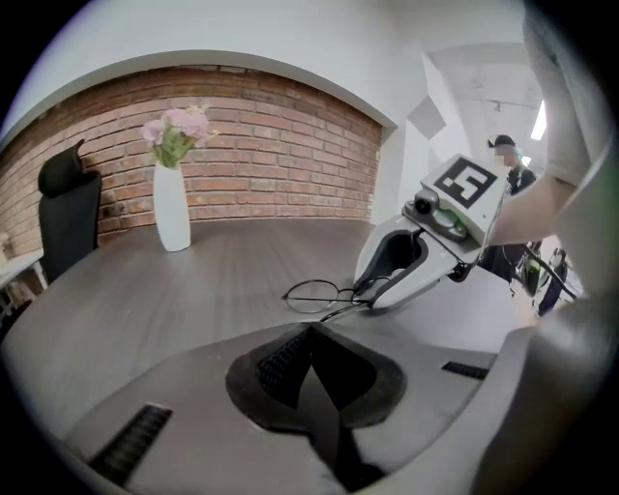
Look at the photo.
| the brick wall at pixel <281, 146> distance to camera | 23.7 in. |
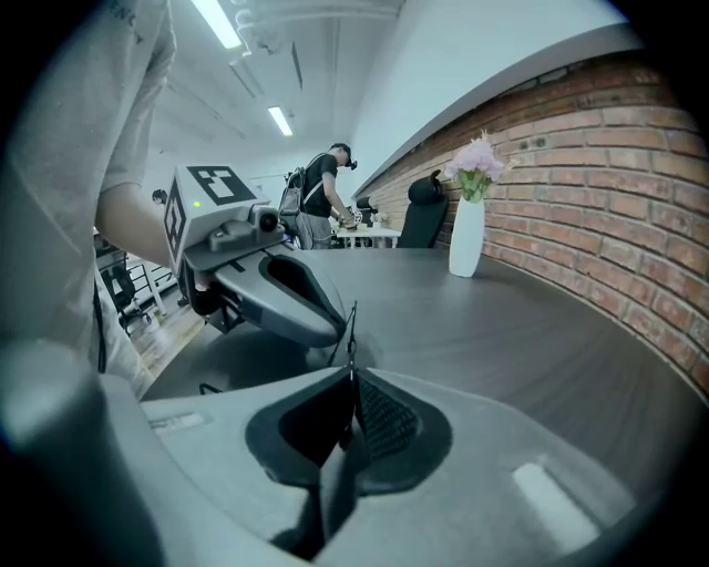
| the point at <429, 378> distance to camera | 5.3 in. |
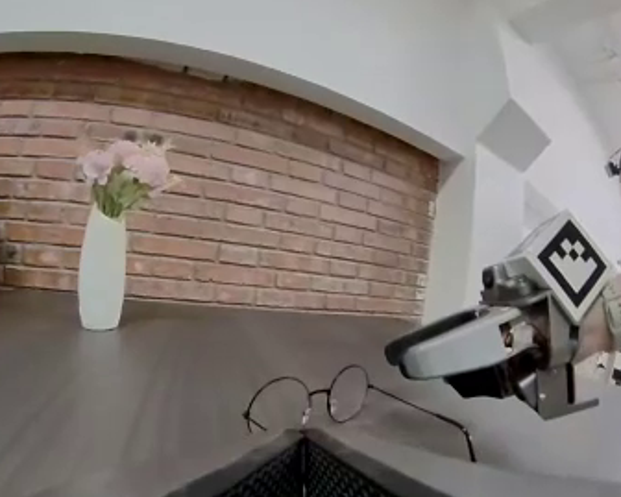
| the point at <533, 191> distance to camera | 51.4 in. |
